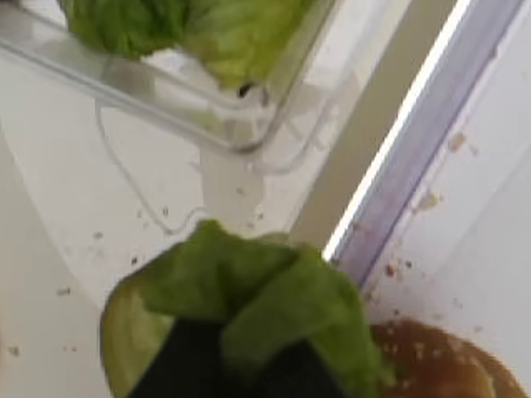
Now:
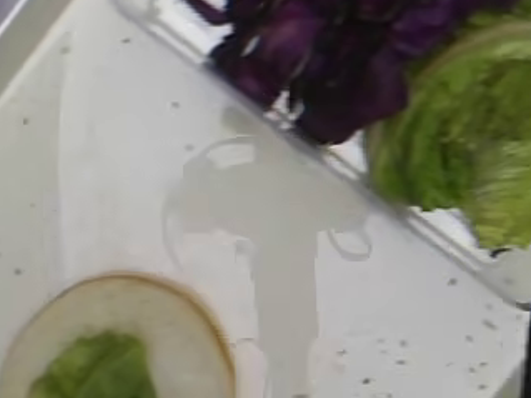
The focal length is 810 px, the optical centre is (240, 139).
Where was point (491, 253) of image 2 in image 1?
[239, 93]
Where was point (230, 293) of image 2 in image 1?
out of view
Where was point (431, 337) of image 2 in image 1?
[190, 198]
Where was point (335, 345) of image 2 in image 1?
[84, 229]
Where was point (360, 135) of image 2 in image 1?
out of view
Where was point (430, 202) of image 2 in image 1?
[127, 48]
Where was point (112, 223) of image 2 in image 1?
out of view
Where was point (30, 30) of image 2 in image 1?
out of view
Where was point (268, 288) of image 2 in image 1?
out of view
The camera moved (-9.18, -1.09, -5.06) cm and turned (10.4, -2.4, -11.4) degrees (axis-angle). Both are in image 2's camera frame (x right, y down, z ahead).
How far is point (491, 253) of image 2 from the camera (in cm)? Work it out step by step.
Match in image 1: (239, 93)
Lens distortion: small
Without the rotation = (239, 93) rotated by (-10.4, 2.4, 11.4) degrees = (267, 244)
Shift in x = 267 - 491 = -224 px
Pixels from centre = 267 - 240 = 27 px
Depth = (focal length × move right - pixels from centre × move ahead) / shift = (810 × (-9.18) - 27 × (-5.06)) / (-224) = (-7435.8 - (-136.62)) / (-224) = -7299.18 / (-224) = 32.6 cm
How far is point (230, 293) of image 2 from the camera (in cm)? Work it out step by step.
Match in image 1: out of view, so can't triangulate
Depth ≈ 33.0 cm
